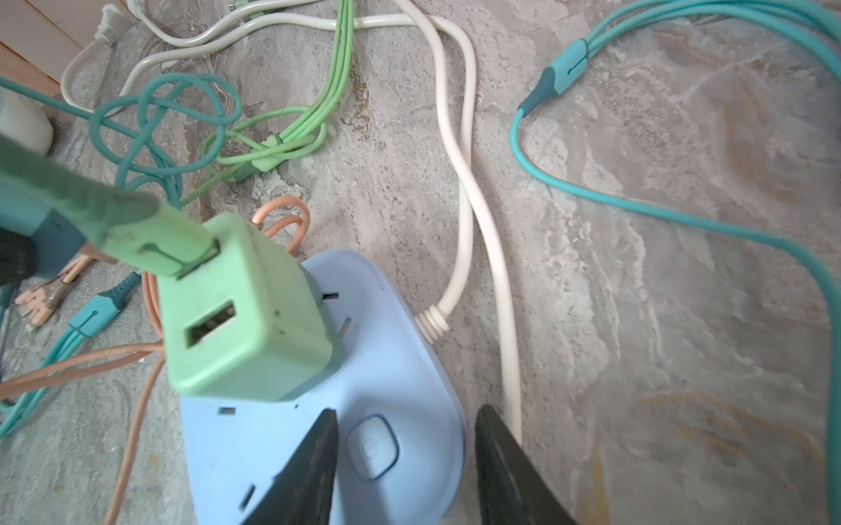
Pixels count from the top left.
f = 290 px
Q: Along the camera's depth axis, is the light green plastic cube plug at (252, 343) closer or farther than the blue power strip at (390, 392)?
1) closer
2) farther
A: 1)
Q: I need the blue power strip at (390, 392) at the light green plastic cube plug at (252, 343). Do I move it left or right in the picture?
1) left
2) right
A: 1)
